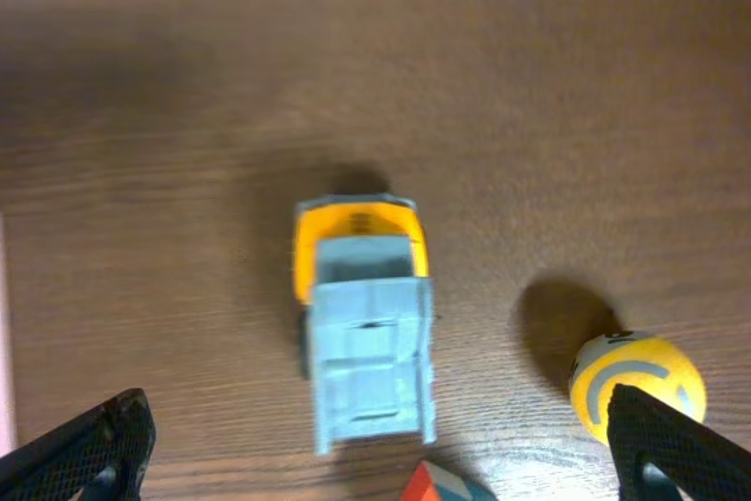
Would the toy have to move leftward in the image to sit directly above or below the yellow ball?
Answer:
No.
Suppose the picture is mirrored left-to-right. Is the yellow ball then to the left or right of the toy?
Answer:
Left.
